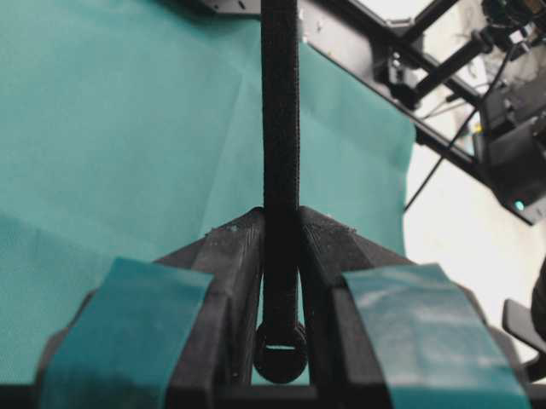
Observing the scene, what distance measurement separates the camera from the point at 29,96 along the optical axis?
0.42 metres

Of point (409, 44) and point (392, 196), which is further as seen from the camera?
point (409, 44)

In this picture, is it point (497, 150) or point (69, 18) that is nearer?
point (69, 18)

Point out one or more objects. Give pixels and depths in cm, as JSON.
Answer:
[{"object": "Velcro", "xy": [281, 128], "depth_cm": 14.4}]

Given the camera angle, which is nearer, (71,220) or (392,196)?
(71,220)

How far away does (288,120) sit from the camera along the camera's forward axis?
143mm

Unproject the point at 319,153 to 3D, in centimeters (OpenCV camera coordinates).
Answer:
(6.3, -5.3, 61.2)

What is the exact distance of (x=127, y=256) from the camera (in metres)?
0.40

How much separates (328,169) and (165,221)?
9.15 inches

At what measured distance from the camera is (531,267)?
8.766 ft

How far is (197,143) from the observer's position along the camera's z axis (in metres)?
0.51

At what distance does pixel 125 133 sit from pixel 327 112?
0.943 feet

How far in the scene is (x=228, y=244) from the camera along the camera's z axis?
109 millimetres

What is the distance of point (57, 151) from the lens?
414mm

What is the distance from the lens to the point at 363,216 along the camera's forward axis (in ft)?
1.97

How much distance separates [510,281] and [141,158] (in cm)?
240.1

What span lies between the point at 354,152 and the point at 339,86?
109 mm

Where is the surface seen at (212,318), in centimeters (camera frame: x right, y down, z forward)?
(-0.7, 1.6, 7.6)
